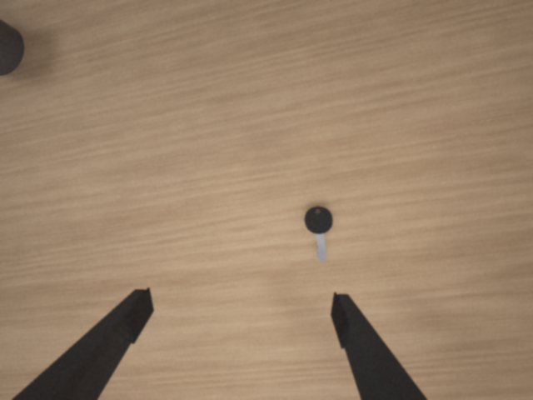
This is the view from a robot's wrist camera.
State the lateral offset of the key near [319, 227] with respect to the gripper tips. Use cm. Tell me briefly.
Close to 4.9 centimetres to the right.
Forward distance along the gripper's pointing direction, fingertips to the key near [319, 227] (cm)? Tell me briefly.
Something like 6.7 centimetres.
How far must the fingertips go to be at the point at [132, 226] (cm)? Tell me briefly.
approx 13.2 centimetres
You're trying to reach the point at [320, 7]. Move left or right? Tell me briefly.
Confirmed: right.
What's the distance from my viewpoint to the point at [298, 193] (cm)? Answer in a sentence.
I'd estimate 16.7 centimetres.
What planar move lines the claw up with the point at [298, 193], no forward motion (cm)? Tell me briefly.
Approximately 3.4 centimetres to the right and 2.4 centimetres up.
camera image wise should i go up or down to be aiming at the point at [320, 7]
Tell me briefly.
In the picture, up.
